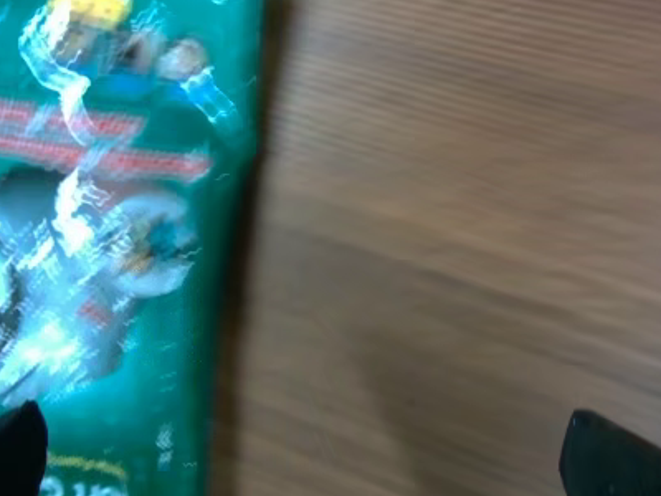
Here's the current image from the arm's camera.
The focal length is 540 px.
Q: In this picture, how far from the camera is point [232, 118]?
A: ~152mm
Q: In this picture, how far from the camera is point [146, 399]?
A: ~177mm
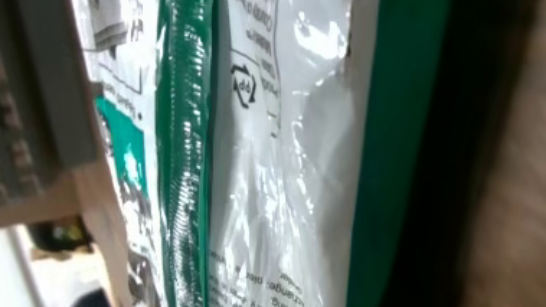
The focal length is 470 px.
Q: In this picture, how far from the camera is point [491, 260]?
A: ~54mm
Q: In this picture, how far from the camera is point [54, 62]?
A: ~364mm
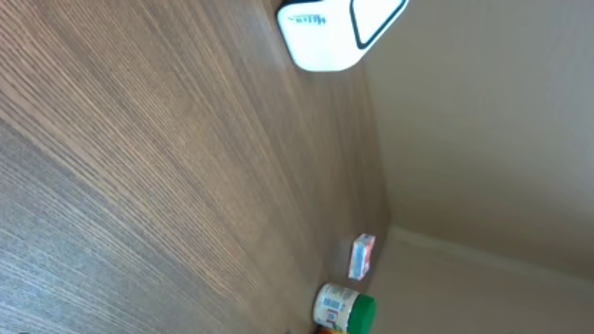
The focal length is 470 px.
Q: In this picture, how far from the camera is point [245, 318]?
A: ~509mm
Q: In this picture, how far from the camera is point [350, 71]?
A: ~632mm
